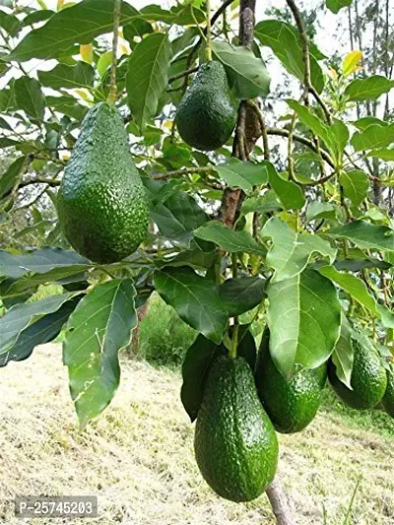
If I'm looking through this camera, how far away is the avocado fruit seen at column 102, row 191?
~719 mm

which one is more distant pixel column 36, row 332 or the green leaf seen at column 98, row 345
Pixel column 36, row 332

distance camera the fruit stem seen at column 234, row 342
~856 mm

